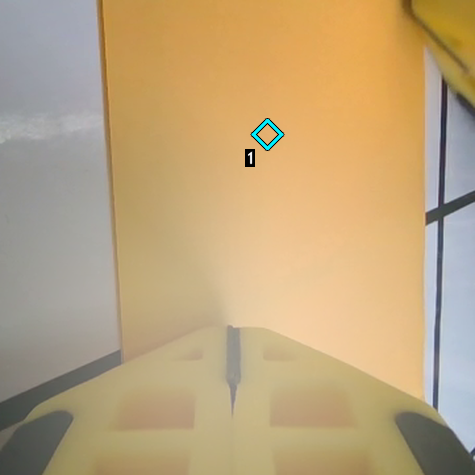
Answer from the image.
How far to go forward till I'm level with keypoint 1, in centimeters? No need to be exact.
2

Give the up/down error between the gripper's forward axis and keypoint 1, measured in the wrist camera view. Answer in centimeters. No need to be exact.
up: 3

